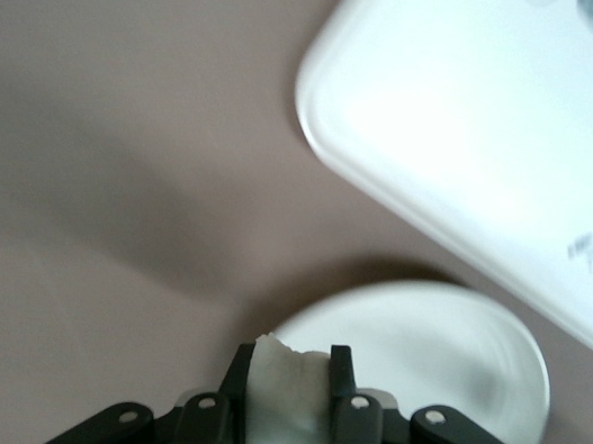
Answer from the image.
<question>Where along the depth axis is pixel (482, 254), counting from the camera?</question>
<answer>24.6 centimetres</answer>
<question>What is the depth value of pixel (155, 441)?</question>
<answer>11.1 centimetres</answer>
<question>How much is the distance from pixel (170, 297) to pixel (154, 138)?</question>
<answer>8.5 centimetres</answer>
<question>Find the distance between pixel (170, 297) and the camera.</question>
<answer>23.8 centimetres</answer>
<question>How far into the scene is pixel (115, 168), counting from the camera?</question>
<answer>21.4 centimetres</answer>
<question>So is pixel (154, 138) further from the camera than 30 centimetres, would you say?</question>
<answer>No</answer>
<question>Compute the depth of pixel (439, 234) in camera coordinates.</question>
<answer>23.9 centimetres</answer>
